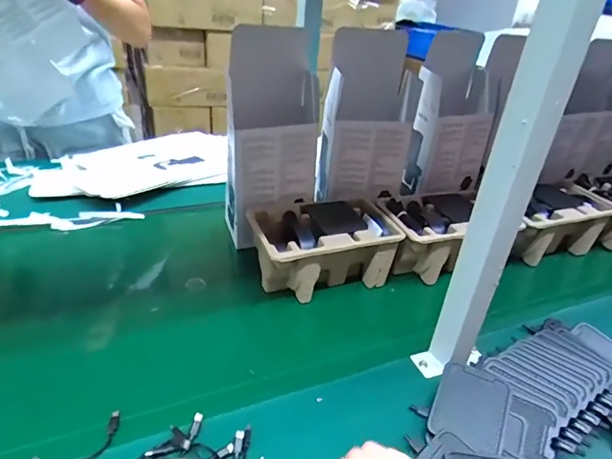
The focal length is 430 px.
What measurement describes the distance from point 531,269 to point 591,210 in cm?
14.9

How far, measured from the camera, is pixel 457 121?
864mm

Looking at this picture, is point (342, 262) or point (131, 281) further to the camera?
point (131, 281)

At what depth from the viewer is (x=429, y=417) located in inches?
19.23

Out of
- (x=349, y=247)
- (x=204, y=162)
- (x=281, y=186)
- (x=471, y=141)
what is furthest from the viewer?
(x=204, y=162)

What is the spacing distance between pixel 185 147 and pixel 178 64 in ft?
3.089

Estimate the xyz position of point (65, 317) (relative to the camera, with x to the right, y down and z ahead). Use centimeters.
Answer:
(-68.4, 25.0, 121.7)

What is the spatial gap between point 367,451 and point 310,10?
29.42 inches

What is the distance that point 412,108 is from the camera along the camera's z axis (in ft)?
2.648

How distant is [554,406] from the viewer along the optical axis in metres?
0.499

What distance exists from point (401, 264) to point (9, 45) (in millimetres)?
935

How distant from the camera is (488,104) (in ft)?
2.984

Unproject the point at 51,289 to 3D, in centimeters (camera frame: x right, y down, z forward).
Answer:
(-71.0, 16.6, 119.2)

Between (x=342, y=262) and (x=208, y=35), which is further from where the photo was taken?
(x=208, y=35)

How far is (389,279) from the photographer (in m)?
0.738

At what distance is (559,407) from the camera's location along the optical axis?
498 mm

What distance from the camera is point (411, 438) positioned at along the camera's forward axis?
47.2cm

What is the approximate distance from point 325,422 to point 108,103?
983 mm

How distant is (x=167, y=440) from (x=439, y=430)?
0.295 m

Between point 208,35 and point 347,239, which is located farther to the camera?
point 208,35

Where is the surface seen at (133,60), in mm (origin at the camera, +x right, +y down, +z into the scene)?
(-914, -895, 2261)

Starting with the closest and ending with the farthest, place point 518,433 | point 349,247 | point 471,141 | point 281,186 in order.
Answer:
point 518,433, point 349,247, point 281,186, point 471,141

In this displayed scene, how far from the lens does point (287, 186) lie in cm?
74.2
